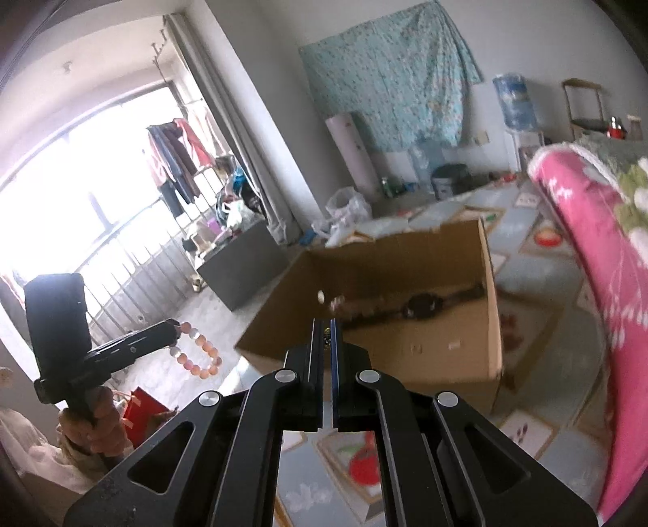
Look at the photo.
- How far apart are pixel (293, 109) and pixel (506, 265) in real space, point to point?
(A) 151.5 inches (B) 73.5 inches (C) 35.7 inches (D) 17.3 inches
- (B)
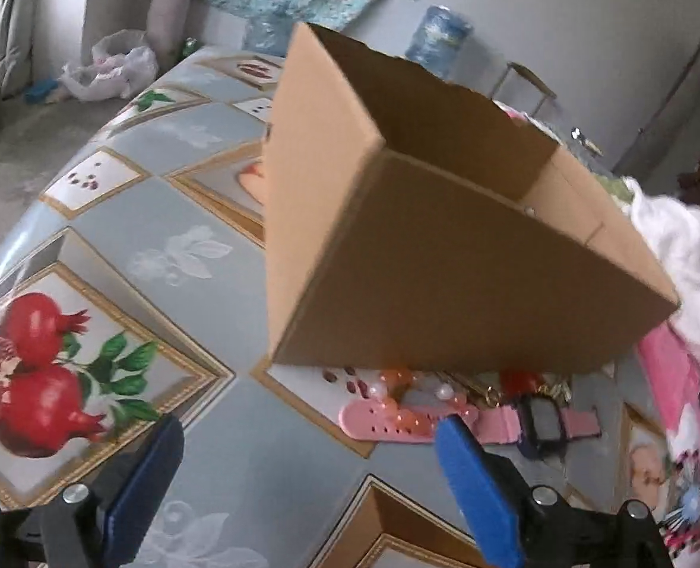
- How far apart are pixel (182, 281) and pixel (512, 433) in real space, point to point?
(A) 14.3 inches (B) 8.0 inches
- (B)
